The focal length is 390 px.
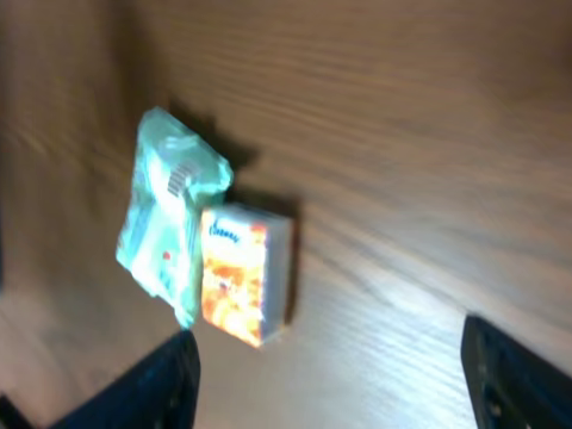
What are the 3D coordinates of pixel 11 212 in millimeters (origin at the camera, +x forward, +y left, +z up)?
(463, 310, 2)

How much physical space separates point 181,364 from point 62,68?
0.34 meters

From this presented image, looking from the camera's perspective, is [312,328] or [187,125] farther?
[187,125]

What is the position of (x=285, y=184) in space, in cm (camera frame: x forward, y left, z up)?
(22.3, 0.0, 1.7)

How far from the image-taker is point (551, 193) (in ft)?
0.48

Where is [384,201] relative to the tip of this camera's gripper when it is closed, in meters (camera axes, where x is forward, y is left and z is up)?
(0.094, -0.041, 0.041)

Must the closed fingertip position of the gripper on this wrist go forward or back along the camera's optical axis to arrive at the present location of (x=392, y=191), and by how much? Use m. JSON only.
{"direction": "forward", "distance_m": 0.091}

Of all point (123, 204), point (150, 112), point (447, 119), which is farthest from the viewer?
point (123, 204)

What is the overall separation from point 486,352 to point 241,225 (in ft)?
0.51

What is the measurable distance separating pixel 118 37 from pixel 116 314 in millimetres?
233

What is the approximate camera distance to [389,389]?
0.20 m

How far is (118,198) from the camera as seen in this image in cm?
32.7

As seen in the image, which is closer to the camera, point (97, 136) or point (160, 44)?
point (160, 44)

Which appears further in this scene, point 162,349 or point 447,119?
point 447,119

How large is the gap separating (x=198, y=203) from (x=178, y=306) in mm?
76

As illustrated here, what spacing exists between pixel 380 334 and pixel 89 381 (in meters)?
0.35

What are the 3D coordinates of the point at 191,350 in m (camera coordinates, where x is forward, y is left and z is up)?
(0.094, 0.022, -0.032)

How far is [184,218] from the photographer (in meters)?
0.24

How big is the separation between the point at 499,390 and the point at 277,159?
0.17 metres

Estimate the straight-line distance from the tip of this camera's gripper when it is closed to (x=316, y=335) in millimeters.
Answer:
140

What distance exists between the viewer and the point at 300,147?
0.21 m

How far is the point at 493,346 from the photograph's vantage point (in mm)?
73

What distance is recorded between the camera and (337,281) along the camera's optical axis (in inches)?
8.39

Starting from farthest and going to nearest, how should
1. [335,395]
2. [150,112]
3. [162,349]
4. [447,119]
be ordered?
[150,112]
[335,395]
[447,119]
[162,349]

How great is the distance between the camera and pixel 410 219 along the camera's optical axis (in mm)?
182

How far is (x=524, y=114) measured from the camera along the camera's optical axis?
146 millimetres

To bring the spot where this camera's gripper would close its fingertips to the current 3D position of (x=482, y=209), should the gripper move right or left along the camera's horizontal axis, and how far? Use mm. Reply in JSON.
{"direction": "right", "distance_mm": 78}
